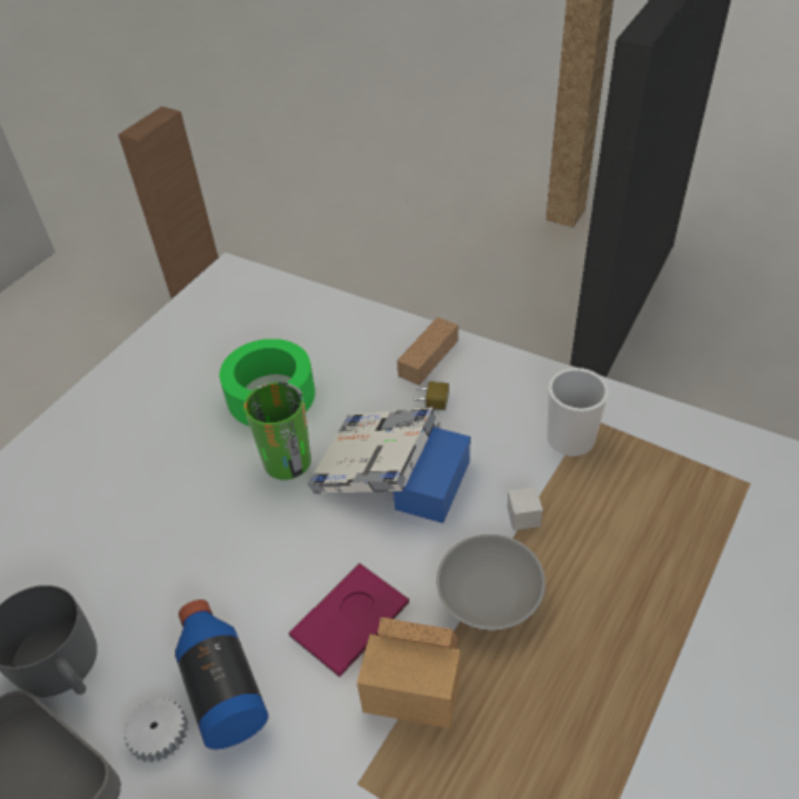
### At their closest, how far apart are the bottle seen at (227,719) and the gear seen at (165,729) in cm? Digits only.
1.1

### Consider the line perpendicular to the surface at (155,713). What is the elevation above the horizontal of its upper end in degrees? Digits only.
89

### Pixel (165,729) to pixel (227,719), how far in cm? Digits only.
7.4

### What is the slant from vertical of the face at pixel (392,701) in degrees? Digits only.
0

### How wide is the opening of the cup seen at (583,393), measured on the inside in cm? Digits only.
6.1

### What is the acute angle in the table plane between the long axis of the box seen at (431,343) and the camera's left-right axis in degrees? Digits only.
57

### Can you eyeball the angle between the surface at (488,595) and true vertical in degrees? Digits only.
90

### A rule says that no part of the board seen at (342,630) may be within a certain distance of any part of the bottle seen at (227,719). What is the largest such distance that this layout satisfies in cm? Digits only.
4.7

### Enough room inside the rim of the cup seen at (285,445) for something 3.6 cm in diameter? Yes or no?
Yes

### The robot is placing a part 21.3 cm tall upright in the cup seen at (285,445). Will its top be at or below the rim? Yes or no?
No

